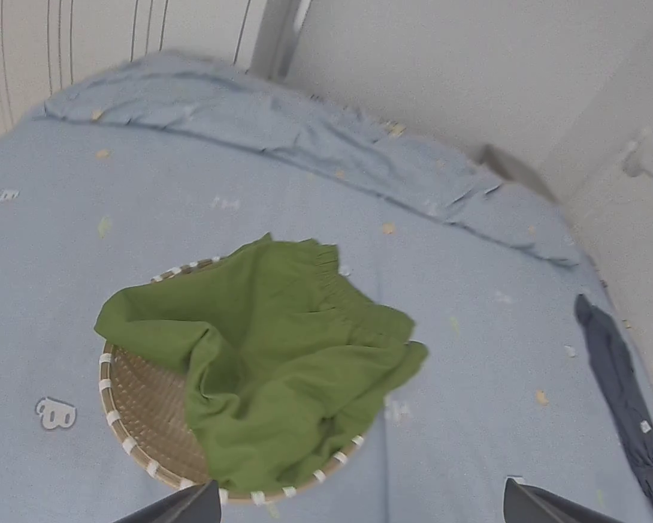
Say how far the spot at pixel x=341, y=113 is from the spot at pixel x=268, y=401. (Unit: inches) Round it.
Best guess: 38 in.
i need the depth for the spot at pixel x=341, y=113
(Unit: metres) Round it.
0.99 m from the camera.
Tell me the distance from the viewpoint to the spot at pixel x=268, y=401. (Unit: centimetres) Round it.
About 23 cm from the camera.
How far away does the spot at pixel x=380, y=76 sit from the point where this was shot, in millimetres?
Approximately 1500 mm.
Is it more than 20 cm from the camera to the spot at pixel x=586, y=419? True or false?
True
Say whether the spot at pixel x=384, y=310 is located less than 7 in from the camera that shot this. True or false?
False
